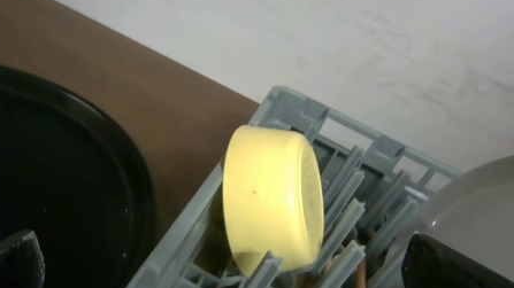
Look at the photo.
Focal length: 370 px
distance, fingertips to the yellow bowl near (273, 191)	15 centimeters
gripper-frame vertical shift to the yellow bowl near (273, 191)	down: 7 centimeters
